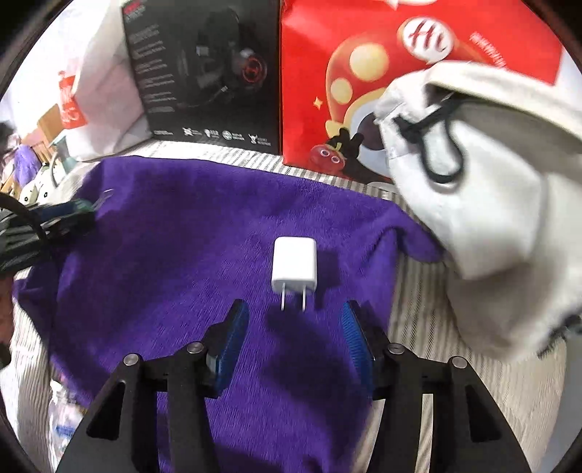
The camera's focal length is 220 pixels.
1. Depth-wise, pixel <186, 171> or pixel <121, 327>: which comes first?
pixel <121, 327>
2. Say the depth of pixel <135, 275>.
~5.9 inches
3. If you measured from the camera, would pixel <464, 175> or pixel <258, 285> be closer?
pixel <464, 175>
4. How far is it from pixel <121, 327> over to pixel <198, 322>?
~2.8 inches
5. Please tell me whether pixel <387, 360> or pixel <198, 322> is farther from the camera.
pixel <198, 322>
6. Could you work out the distance between pixel <135, 275> and pixel <387, 360>?
~7.3 inches
7. Kindly provide the distance between pixel <186, 171> and pixel <464, 175>.
~7.9 inches
